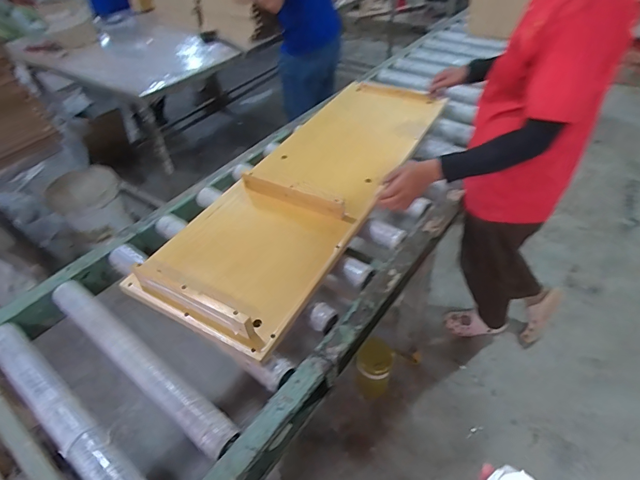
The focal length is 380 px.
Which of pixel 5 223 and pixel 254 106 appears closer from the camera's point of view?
pixel 5 223

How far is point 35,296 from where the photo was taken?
2.737ft

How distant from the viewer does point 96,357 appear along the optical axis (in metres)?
1.43

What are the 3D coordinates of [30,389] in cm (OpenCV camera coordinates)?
(-53.0, 27.5, 69.7)

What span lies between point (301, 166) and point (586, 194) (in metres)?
1.82

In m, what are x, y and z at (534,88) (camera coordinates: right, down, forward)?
(0.440, -0.311, 0.779)

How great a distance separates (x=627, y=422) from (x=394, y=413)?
859mm

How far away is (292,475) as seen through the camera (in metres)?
1.23

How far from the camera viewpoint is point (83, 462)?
2.016 ft

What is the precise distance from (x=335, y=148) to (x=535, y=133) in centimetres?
58.6

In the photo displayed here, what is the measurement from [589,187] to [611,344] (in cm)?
98.0

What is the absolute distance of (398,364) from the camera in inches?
58.58

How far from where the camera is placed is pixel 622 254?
1.67 meters

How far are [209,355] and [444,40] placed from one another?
72.57 inches

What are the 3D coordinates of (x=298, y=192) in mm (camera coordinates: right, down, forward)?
(-57, -124, 991)

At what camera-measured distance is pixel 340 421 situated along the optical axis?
1.31 meters

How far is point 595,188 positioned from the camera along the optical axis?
2115 millimetres

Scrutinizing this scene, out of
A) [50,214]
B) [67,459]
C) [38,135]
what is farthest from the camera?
[50,214]

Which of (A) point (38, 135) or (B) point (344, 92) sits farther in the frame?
(B) point (344, 92)

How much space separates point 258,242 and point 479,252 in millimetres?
698

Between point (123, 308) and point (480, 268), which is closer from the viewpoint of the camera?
point (480, 268)

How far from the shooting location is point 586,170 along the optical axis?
2.21 m

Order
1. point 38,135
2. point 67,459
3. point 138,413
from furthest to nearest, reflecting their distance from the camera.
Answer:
point 138,413 > point 38,135 > point 67,459
